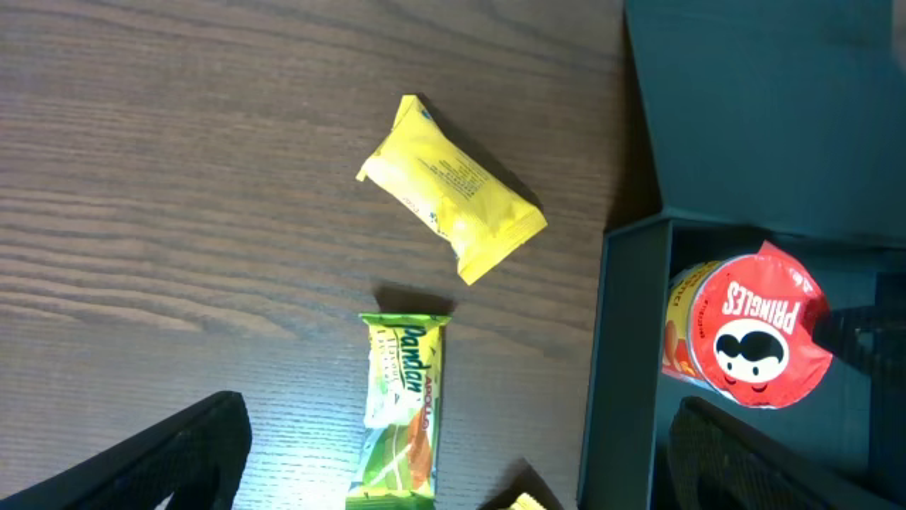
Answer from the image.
If I nudge the can located at (746, 303) horizontally to increase its separation from the gripper, does it move right or left?
right

Cutting the photo along a vertical line between the can located at (746, 303) and the green packet located at (394, 480), which half, left or right, would the green packet located at (394, 480) end up in?
left

